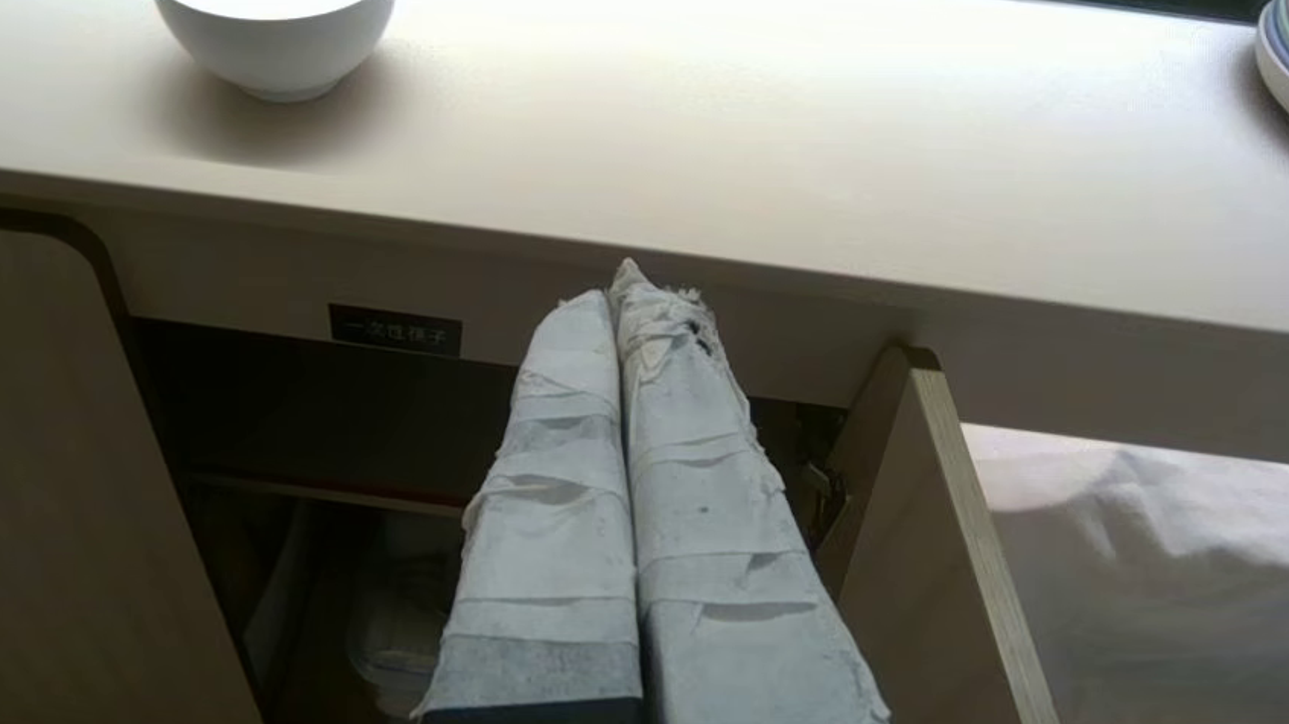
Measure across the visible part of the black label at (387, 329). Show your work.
Actual size ~ 6.6 cm
Endpoints: (330, 321), (460, 339)
Size in pixels = sqrt((460 - 330)**2 + (339 - 321)**2) = 131 px
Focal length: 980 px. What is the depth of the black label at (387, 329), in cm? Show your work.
Depth = focal length * actual size / size in pixels = 980 * 6.6 / 131 = 49.4 cm
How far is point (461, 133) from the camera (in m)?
0.467
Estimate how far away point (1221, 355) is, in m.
0.436
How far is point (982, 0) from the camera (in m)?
0.582
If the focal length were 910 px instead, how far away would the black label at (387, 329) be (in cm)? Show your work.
Depth = focal length * actual size / size in pixels = 910 * 6.6 / 131 = 45.8 cm
